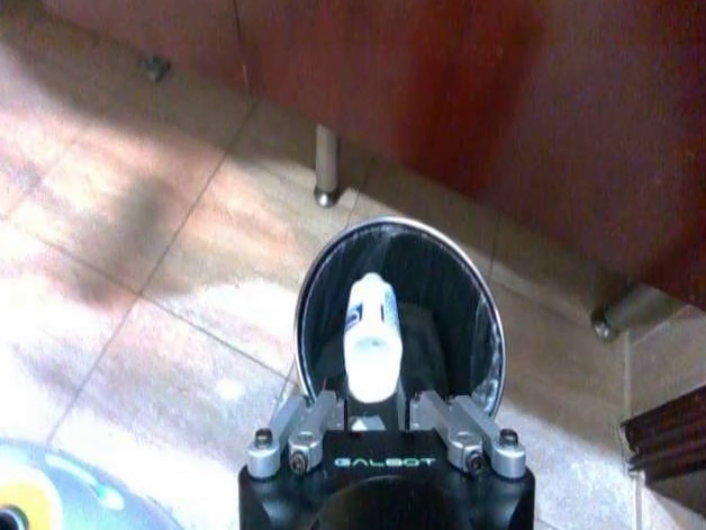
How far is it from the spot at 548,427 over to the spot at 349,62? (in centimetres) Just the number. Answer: 57
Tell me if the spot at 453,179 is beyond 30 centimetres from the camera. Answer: yes
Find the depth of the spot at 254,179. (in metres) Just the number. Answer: 0.79
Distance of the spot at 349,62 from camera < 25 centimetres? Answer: no
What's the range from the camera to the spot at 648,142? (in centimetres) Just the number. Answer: 44
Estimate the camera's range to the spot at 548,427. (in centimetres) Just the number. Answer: 65
